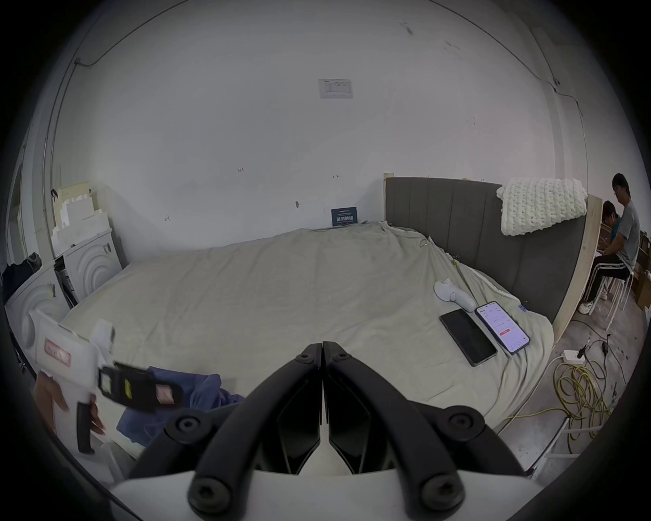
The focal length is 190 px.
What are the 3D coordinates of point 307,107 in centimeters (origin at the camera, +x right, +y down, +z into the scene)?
(-11.9, -98.3, 97.9)

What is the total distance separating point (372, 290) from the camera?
20.85 inches

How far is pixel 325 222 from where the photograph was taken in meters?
1.290

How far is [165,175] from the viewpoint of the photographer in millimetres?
958

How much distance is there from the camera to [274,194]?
1.169m

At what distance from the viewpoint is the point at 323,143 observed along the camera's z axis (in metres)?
1.091

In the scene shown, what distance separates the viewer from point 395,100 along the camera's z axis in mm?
1010

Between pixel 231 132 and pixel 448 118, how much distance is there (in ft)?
5.437

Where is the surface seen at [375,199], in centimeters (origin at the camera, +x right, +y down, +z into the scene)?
(34.6, -43.1, 127.9)

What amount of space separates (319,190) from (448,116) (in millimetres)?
1290

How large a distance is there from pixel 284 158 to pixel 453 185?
3.178 feet

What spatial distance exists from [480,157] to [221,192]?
7.197 ft

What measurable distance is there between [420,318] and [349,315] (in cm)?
17.4

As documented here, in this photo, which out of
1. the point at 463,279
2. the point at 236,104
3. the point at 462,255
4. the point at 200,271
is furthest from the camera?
the point at 236,104

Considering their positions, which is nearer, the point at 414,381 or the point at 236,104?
the point at 414,381

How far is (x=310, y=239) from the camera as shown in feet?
3.311

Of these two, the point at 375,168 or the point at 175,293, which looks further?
the point at 375,168

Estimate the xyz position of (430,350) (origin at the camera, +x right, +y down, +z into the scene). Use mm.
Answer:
(214, 183, 330)

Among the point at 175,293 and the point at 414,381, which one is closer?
the point at 414,381

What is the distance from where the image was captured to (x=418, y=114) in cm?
106.2

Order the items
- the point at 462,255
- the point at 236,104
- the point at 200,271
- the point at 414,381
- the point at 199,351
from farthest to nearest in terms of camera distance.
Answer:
the point at 236,104, the point at 200,271, the point at 462,255, the point at 199,351, the point at 414,381

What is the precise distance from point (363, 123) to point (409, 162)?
1.420ft

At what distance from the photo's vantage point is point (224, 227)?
118.7cm
